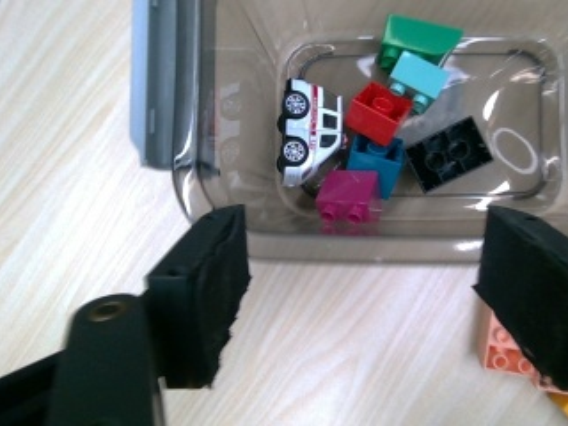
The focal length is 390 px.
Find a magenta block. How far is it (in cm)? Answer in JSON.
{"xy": [348, 199], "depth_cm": 22.6}
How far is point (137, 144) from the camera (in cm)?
15.2
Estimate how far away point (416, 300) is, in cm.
26.6
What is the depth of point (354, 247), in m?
0.139
